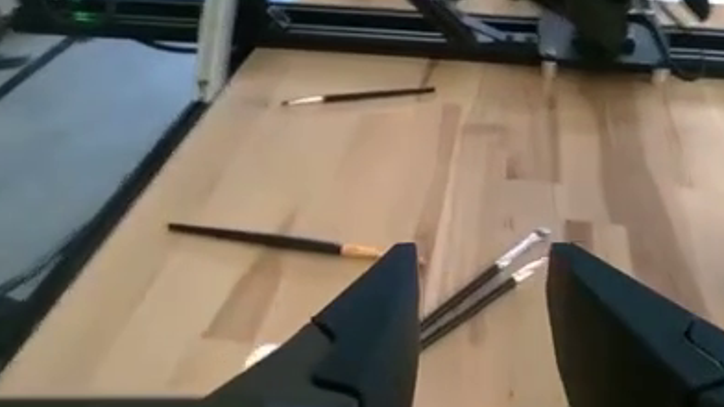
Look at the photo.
- Find the distance between the surface at (619,309) and the camera.
- approximately 7.3 cm
- Would the surface at (13,250) be farther from the viewpoint than the surface at (420,184)? Answer yes or no.
- yes
- Which one is farther, camera-wise: the surface at (499,4) or the surface at (593,191)?
- the surface at (499,4)
